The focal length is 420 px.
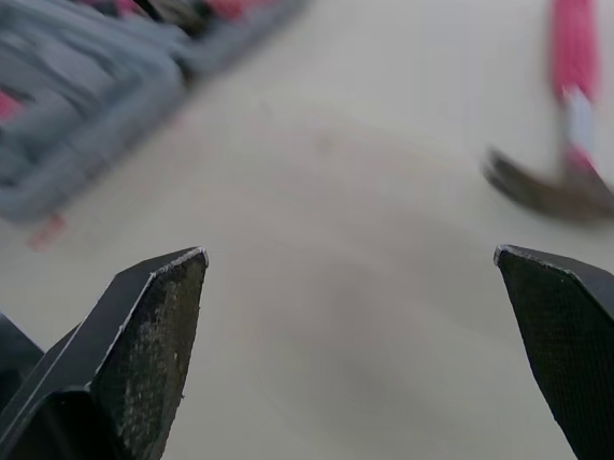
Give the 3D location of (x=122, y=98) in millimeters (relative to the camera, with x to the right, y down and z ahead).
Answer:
(-98, -70, 224)

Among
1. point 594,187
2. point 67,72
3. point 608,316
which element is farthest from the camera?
point 67,72

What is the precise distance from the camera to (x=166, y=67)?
239 mm

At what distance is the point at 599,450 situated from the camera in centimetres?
6.5

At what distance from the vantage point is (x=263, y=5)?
0.856ft

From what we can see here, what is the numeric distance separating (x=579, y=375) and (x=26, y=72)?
32.8cm

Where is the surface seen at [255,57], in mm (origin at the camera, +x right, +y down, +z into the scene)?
(-32, -105, 258)

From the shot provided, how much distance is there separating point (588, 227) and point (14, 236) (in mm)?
250

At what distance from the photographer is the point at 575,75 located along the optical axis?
0.212 m

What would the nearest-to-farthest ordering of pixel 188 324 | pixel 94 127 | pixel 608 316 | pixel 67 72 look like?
pixel 608 316 < pixel 188 324 < pixel 94 127 < pixel 67 72

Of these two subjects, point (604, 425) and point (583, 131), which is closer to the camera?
point (604, 425)

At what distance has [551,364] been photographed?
0.256 feet

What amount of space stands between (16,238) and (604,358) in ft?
0.737

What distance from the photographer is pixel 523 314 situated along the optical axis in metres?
0.089

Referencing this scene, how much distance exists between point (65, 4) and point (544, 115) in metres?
0.314

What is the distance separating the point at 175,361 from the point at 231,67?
8.52 inches

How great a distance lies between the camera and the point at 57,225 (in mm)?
197

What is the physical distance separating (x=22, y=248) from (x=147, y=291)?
0.161 m

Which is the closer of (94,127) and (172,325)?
(172,325)

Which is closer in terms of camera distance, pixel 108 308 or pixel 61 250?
pixel 108 308

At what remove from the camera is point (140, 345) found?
6.5 centimetres

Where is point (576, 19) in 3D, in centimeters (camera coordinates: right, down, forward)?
(15.1, -11.7, 23.2)

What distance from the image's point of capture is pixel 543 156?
0.188 meters
